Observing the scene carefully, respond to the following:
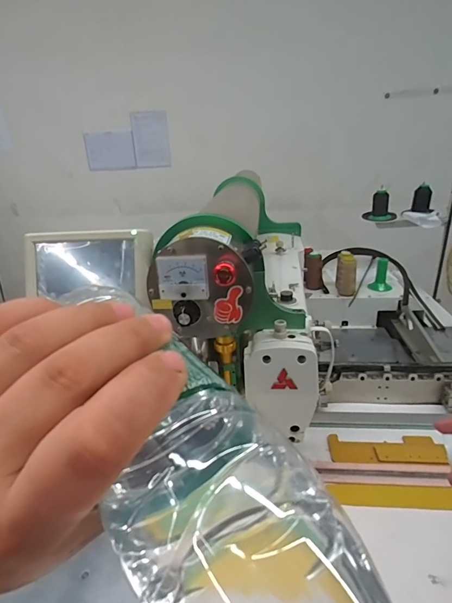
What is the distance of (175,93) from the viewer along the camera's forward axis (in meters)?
2.038

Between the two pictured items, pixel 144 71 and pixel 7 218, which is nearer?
pixel 144 71

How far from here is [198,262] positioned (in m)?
0.458

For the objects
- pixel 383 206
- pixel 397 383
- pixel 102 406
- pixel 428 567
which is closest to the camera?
pixel 102 406

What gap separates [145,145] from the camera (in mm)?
2165

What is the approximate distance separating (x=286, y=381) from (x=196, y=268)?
213mm

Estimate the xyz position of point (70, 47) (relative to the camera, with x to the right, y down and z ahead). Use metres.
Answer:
(-0.818, -1.339, 1.931)

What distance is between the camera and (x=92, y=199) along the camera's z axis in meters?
2.331

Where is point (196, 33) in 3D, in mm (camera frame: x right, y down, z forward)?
(-153, -1389, 1897)

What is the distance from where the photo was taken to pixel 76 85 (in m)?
2.019

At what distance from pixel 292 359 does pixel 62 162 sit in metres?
2.234

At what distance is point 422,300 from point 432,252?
16.9cm

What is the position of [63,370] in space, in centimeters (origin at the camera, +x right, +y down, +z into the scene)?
(-5.3, 2.2, 11.9)

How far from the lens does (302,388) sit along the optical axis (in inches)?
21.13

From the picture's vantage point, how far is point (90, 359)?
0.123m

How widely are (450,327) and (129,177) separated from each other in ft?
6.345

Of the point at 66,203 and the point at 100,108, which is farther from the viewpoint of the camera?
the point at 66,203

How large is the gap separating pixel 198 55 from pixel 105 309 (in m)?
2.202

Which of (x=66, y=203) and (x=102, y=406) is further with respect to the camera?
(x=66, y=203)

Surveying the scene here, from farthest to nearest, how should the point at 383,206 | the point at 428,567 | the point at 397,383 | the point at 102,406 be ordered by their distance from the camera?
the point at 383,206 > the point at 397,383 > the point at 428,567 > the point at 102,406

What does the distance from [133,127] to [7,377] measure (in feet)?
7.497

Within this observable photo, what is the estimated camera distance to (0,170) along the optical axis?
7.380 feet

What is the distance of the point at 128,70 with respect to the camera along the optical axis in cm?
198.9
